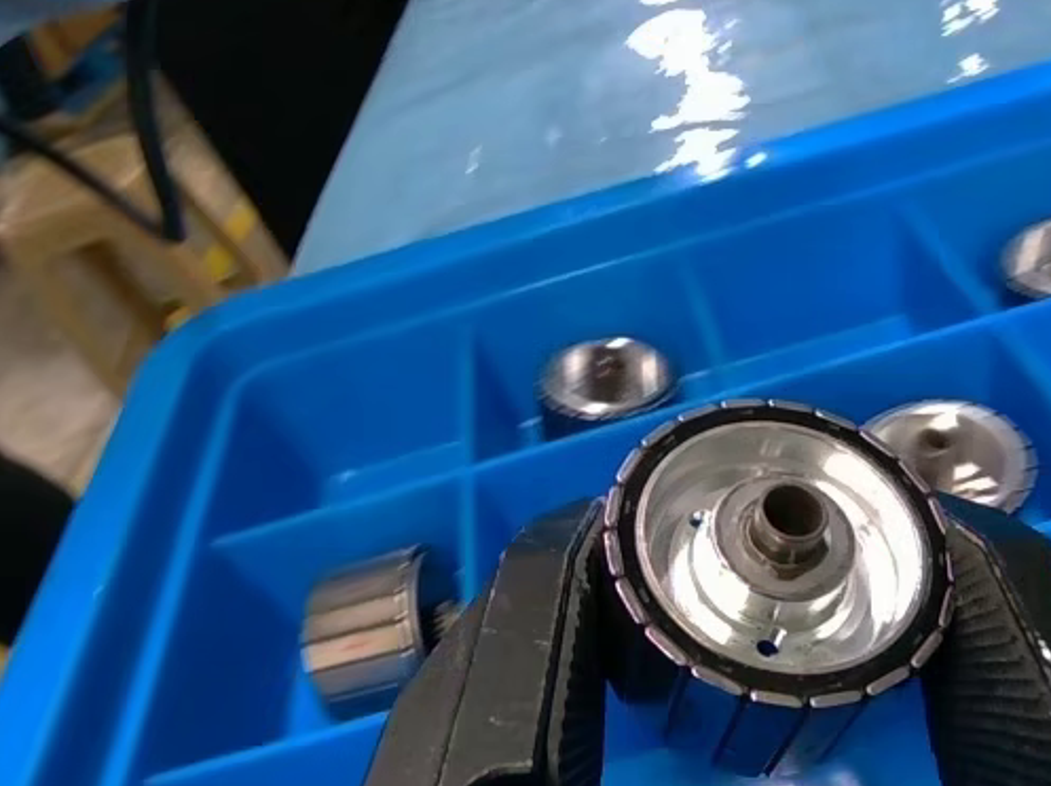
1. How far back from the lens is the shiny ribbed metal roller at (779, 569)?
Approximately 8.0 centimetres
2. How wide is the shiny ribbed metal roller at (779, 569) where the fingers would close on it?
Approximately 3.2 centimetres
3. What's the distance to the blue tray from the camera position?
Approximately 11.9 centimetres
